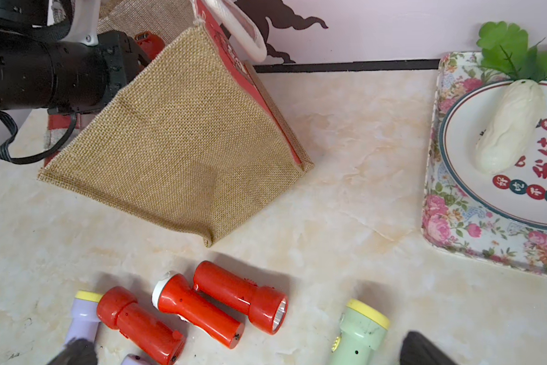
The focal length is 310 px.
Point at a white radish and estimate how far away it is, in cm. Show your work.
Location: (505, 142)
Edges: (488, 173), (535, 82)
Size in pixels = √((535 − 488)² + (173 − 82)²) = 102 px
Actual size ≈ 12.2 cm
Distance from the camera = focal length × actual size / size in pixels = 310 × 12.2 / 102 = 37.1 cm
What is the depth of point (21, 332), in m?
0.471
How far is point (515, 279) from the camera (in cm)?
34.1
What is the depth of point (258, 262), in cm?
42.7
